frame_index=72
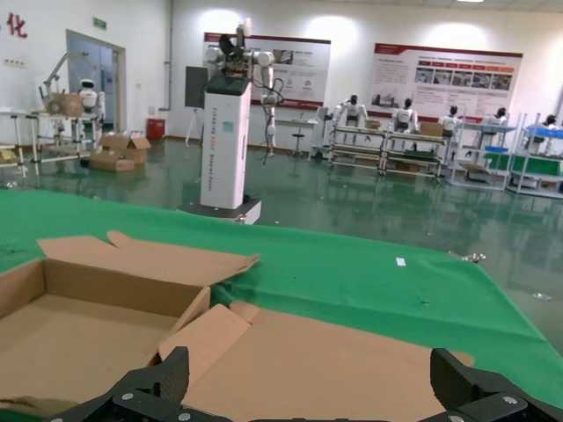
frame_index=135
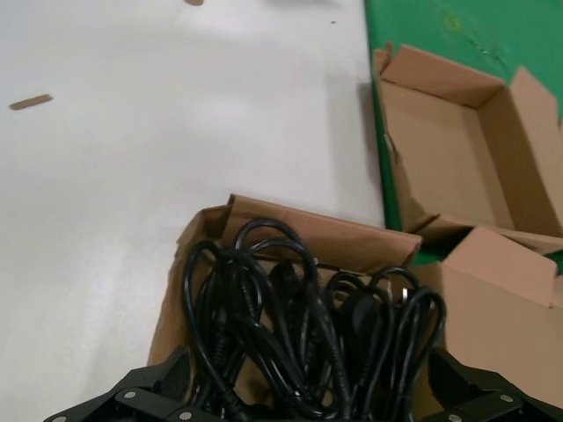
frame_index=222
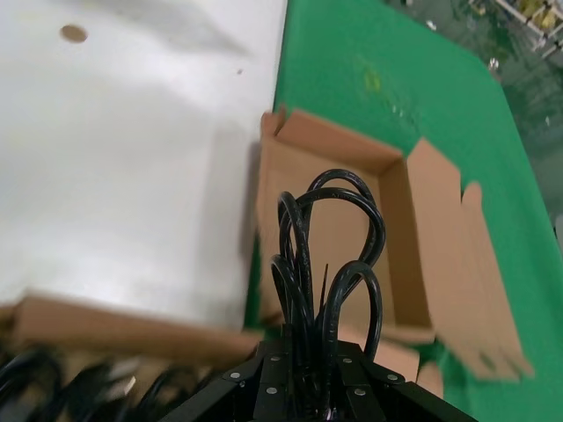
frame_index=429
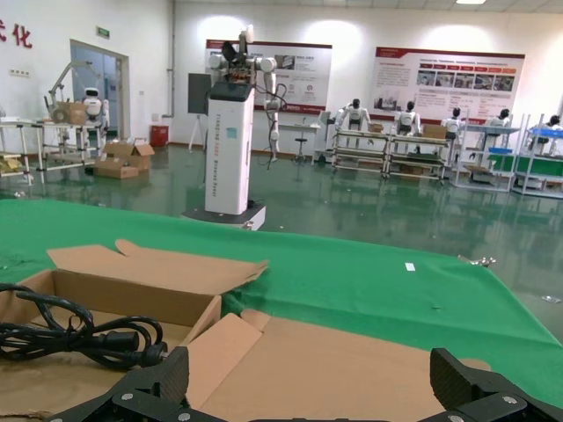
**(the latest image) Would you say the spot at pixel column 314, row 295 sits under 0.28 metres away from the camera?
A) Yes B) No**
B)

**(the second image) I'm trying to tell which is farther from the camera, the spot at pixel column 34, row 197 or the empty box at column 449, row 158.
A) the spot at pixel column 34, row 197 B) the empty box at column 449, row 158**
B)

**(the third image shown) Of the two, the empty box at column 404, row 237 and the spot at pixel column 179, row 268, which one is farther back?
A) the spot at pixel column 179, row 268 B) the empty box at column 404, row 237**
B)

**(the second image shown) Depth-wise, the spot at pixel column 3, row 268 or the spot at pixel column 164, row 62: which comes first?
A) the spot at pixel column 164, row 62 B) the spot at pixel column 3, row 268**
B)

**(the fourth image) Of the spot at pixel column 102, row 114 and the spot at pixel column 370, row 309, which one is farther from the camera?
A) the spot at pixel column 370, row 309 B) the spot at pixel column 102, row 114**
B)

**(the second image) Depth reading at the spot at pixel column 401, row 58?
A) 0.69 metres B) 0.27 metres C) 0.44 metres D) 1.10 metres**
C)

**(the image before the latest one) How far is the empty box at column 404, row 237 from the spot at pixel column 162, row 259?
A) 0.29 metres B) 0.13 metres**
A)

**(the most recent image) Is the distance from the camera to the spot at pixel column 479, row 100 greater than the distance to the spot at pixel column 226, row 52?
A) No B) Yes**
B)

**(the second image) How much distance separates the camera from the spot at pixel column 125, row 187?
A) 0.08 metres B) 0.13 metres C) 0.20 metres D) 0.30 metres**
D)

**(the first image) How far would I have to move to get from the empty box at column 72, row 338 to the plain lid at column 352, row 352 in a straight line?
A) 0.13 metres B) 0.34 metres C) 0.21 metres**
B)

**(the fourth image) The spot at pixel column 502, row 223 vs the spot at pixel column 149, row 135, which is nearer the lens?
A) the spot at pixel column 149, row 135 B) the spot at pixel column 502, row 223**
B)

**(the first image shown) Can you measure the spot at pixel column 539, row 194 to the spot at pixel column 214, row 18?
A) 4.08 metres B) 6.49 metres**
B)

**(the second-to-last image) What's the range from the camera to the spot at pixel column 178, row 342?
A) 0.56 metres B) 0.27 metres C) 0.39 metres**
B)

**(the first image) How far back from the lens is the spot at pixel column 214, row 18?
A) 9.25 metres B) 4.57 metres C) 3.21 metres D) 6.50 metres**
D)

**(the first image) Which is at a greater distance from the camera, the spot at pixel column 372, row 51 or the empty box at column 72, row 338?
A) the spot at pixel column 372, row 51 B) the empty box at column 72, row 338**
A)

